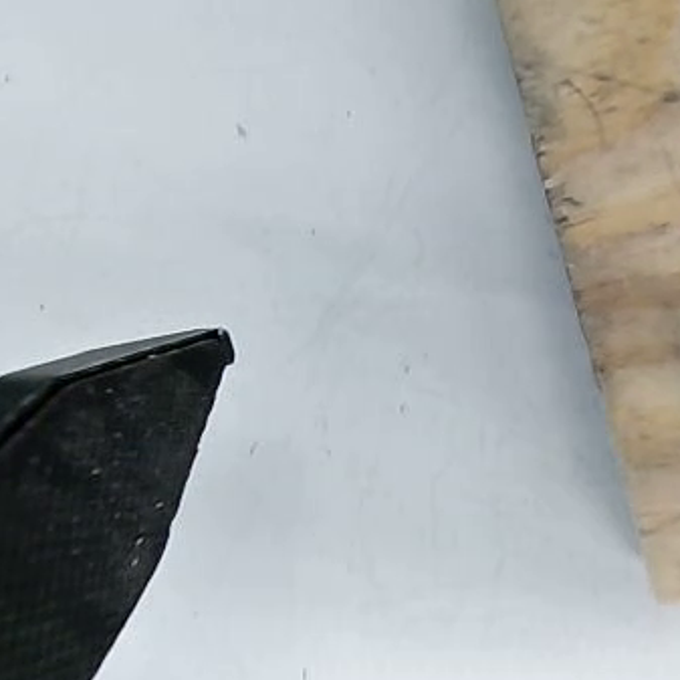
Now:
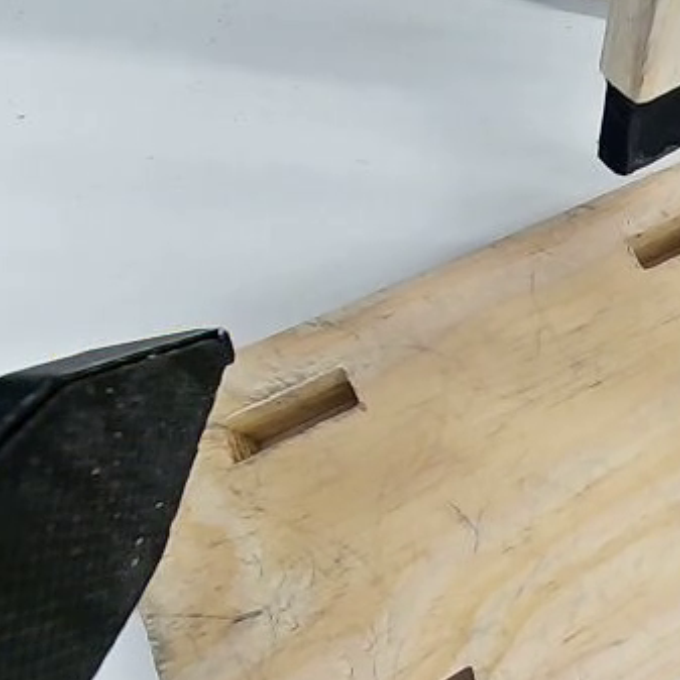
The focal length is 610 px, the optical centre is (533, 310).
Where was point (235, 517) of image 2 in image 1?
out of view
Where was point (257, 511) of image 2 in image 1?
out of view
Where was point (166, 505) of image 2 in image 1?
on the gripper
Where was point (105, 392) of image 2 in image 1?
on the gripper
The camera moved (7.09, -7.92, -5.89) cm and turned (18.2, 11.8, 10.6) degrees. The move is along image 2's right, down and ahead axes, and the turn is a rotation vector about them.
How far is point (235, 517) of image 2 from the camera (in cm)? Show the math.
In image 1: out of view, so can't triangulate
Depth by eye: about 16.0 cm
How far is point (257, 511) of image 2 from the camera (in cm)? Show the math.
In image 1: out of view, so can't triangulate
Depth by eye: about 16.1 cm
